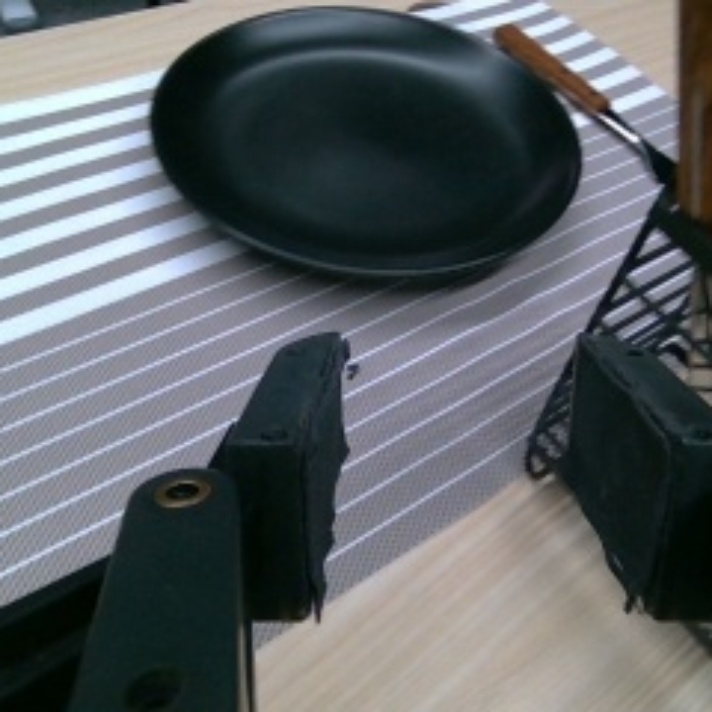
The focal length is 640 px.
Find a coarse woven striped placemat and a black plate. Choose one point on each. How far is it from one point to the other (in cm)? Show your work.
Coarse woven striped placemat: at (66, 327), depth ≈ 25.5 cm
Black plate: at (366, 140), depth ≈ 33.6 cm
Gap in the image plane ≈ 15.3 cm
Depth gap = 33.6 − 25.5 = 8.1 cm
Distance = √(gap in the image plane² + depth gap²) = √(15.3² + 8.1²) = 17.3 cm
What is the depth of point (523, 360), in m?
0.275
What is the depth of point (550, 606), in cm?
21.6
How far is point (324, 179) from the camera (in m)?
0.316
